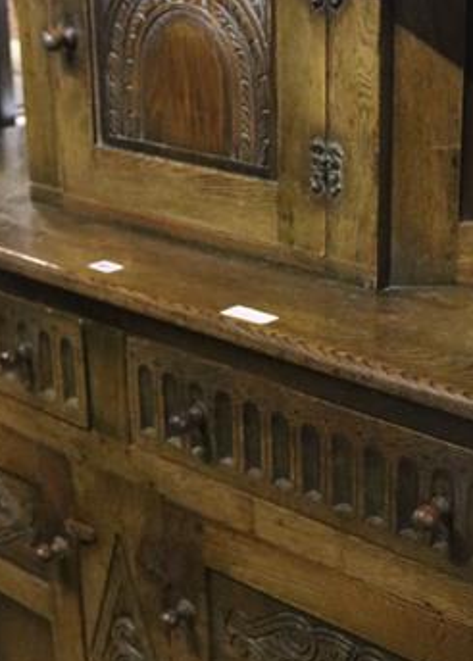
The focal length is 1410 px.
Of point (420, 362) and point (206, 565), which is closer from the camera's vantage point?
point (420, 362)

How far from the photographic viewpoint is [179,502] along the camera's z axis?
1.75 metres

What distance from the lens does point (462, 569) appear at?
144 cm

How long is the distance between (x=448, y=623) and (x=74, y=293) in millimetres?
645

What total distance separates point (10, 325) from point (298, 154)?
479 millimetres

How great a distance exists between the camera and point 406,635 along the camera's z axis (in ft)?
4.99

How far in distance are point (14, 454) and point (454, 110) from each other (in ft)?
2.64

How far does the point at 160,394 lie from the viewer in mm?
1729

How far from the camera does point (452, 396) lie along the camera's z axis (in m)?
1.36

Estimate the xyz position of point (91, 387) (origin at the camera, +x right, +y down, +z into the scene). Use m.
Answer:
(-0.19, 0.07, 1.82)

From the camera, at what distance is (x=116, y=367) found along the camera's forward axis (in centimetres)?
177

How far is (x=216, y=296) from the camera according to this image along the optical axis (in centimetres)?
165

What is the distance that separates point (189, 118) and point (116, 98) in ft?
0.48

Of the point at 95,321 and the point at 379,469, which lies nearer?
the point at 379,469

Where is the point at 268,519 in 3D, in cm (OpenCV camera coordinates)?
(4, 22, 164)

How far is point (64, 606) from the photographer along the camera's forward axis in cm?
201

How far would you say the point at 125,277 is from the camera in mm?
1724

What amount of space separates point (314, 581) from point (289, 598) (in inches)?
2.2

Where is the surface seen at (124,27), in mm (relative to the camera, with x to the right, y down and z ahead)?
(-145, -390, 1883)

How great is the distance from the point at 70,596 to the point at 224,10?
2.73 ft
